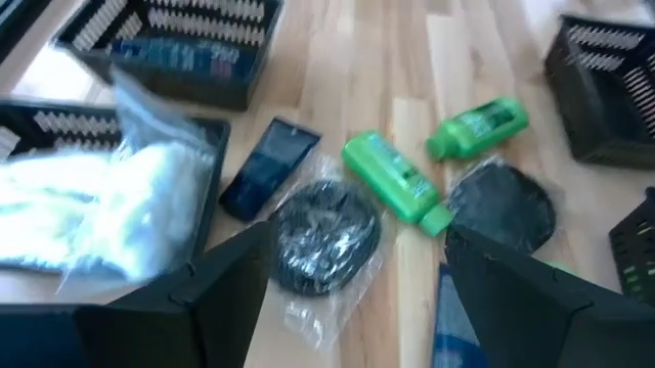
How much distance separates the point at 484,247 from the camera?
0.085 meters

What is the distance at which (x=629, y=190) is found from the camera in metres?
0.294

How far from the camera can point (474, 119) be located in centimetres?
28.7

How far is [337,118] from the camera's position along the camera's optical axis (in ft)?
0.998

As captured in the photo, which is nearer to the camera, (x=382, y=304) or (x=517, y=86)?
(x=382, y=304)

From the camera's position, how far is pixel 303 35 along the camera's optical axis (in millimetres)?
357

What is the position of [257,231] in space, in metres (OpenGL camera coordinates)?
(-0.021, -0.013, -0.097)

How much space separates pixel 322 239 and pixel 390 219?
0.189 feet

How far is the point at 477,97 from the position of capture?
335 millimetres

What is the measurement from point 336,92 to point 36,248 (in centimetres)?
25.0

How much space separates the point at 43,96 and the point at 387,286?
0.330m

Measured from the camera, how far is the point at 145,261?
163mm

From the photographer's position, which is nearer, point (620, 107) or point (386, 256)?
point (386, 256)

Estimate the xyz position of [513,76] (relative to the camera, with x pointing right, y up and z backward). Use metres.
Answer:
(0.198, 0.120, -0.356)

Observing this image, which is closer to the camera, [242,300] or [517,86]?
[242,300]

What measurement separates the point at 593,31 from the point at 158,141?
414 millimetres

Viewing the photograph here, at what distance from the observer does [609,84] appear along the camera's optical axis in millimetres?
356

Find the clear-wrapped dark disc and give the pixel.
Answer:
(325, 234)
